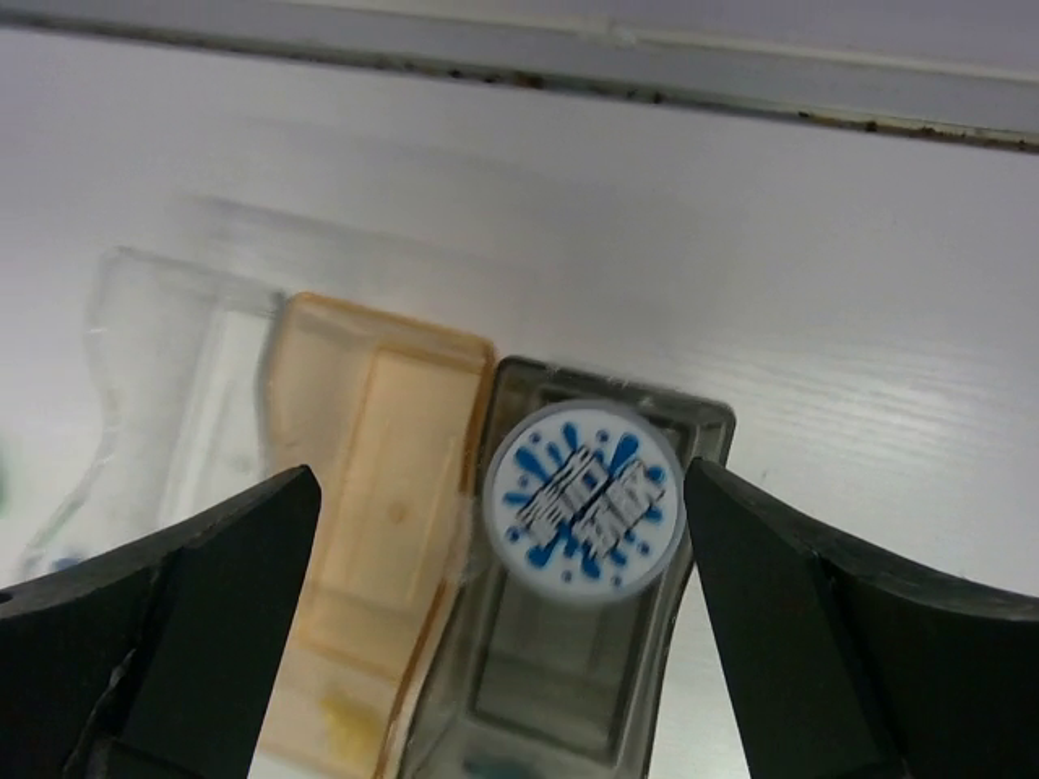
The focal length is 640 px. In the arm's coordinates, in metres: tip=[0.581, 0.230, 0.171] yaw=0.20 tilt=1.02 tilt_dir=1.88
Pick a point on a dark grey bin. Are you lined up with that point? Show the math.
Dark grey bin: pixel (560, 649)
Where the gripper would land if lowered straight down: (538, 478)
Error right in the picture: about -0.002 m
Error up in the picture: about -0.072 m
Picture right, in the arm's axes = (cos(yaw), sin(yaw)) = (cos(0.20), sin(0.20)) = (0.980, 0.199)
Picture up, in the arm's axes = (-sin(yaw), cos(yaw)) = (-0.199, 0.980)
Move = error right * picture right + error up * picture up = -0.002 * (0.980, 0.199) + (-0.072) * (-0.199, 0.980) = (0.012, -0.071) m
Goal = tip + move = (0.581, 0.230) + (0.012, -0.071) = (0.593, 0.159) m
Length of the move = sqrt(0.012^2 + (-0.071)^2) = 0.072 m
Lined up (within 0.02 m)? 0.072 >= 0.02, so no
